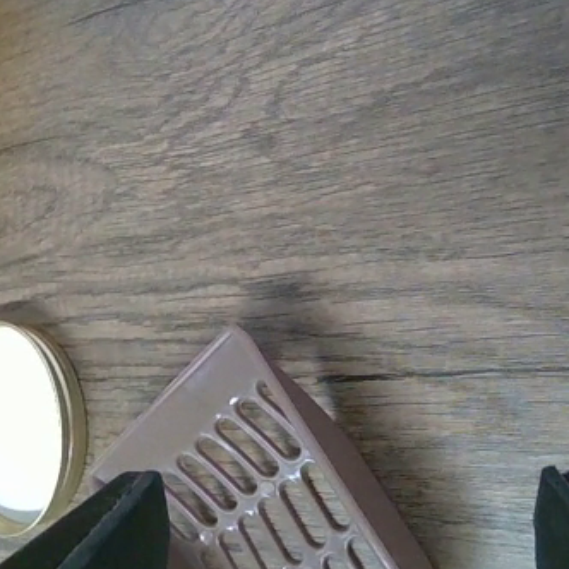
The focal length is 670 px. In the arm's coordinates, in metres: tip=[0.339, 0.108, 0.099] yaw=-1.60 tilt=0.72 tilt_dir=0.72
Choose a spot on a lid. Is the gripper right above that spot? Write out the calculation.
Lid: at (12, 422)
Spot straight below the gripper: (524, 424)
Gap right in the image ≈ -0.212 m
Gap up in the image ≈ -0.018 m
Image right, in the arm's axes = (cos(yaw), sin(yaw)) = (cos(-1.60), sin(-1.60)) = (-0.029, -1.000)
Image up, in the arm's axes = (-sin(yaw), cos(yaw)) = (1.000, -0.029)
Move = gap right × image right + gap up × image up = -0.212 × (-0.029, -1.000) + (-0.018) × (1.000, -0.029) = (-0.012, 0.213) m
New position = tip + move = (0.339, 0.108) + (-0.012, 0.213) = (0.327, 0.321) m
Length of the move = √((-0.012)² + 0.213²) = 0.213 m
Lined up (within 0.02 m)? 0.213 ≥ 0.02, so no
